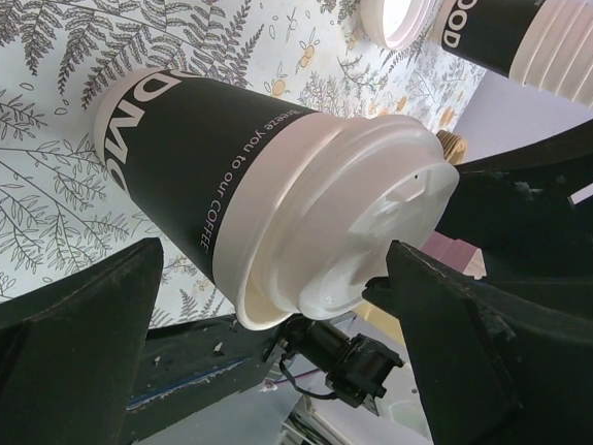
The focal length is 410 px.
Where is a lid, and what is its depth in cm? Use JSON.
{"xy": [380, 186], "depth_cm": 12.4}
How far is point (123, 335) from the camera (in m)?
0.113
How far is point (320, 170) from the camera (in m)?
0.122
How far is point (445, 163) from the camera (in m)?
0.140
